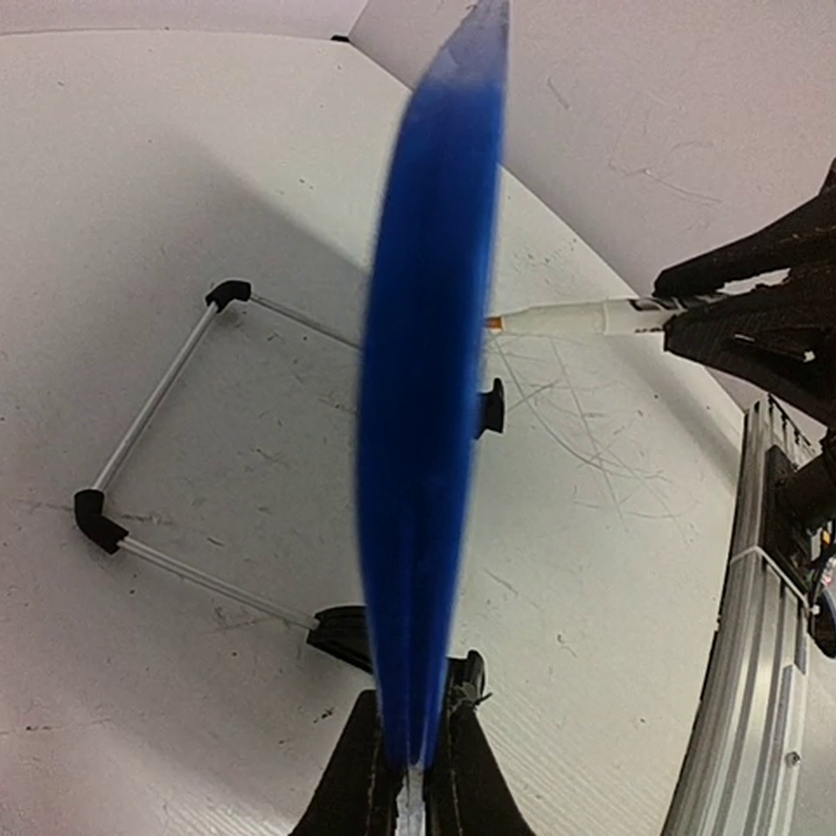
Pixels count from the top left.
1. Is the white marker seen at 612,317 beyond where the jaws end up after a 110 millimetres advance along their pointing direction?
Nope.
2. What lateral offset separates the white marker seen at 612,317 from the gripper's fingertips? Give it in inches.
right: 2.1
